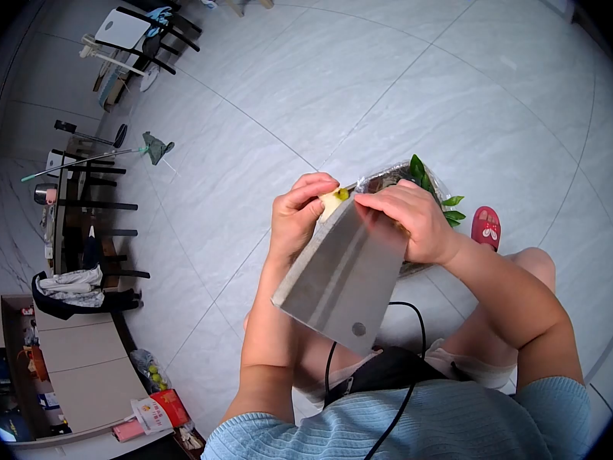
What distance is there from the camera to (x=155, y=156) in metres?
1.45

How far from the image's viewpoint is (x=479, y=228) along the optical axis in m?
0.59

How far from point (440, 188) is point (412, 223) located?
259 millimetres

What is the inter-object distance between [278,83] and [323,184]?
3.339ft

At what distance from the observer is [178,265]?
123.9 cm

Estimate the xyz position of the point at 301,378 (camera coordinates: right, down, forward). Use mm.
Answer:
(-8, 298, 408)

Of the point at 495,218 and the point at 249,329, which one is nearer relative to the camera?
the point at 249,329

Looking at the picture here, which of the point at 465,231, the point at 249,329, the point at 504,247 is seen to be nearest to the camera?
the point at 249,329

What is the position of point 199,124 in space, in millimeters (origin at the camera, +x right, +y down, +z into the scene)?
(-650, -655, 1251)

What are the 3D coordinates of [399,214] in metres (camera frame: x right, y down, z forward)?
(0.100, -0.018, 0.242)

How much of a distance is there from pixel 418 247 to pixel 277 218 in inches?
7.17

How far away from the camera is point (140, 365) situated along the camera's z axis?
1391 millimetres

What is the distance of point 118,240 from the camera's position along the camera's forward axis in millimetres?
1803

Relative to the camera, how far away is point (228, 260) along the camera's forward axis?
106.8 cm

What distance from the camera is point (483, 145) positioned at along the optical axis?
0.63m

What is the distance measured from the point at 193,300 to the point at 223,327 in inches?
10.32

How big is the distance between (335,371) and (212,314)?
877 mm

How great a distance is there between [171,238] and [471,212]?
1521 millimetres

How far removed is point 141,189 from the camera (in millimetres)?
1568

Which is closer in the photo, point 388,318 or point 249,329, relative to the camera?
point 249,329

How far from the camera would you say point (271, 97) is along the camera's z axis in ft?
3.35

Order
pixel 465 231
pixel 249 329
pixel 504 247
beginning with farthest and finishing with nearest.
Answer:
1. pixel 465 231
2. pixel 504 247
3. pixel 249 329
